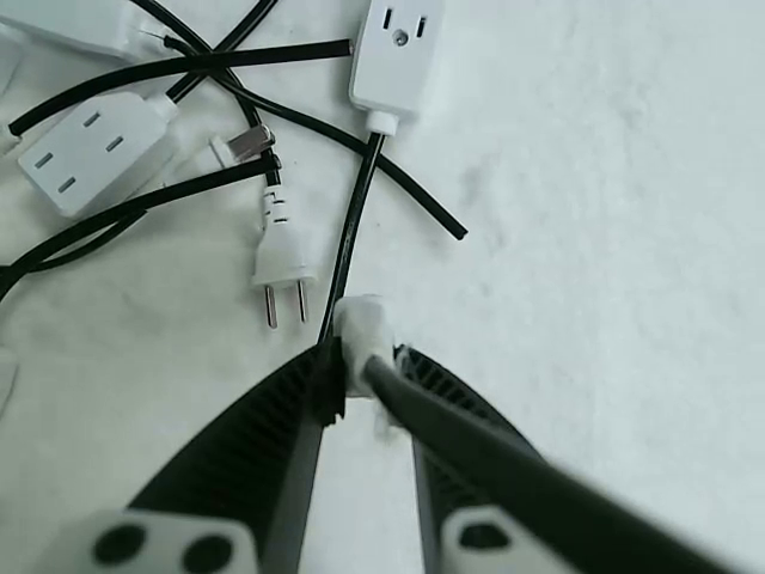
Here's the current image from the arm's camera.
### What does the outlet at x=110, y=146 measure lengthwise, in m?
0.055 m.

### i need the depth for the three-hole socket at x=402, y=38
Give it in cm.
It's roughly 18.9 cm from the lens.

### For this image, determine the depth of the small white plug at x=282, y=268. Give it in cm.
Somewhere near 20.2 cm.

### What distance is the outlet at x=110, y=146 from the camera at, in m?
Somewhere near 0.189 m.

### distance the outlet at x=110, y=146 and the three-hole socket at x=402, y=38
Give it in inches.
approx 4.3 in

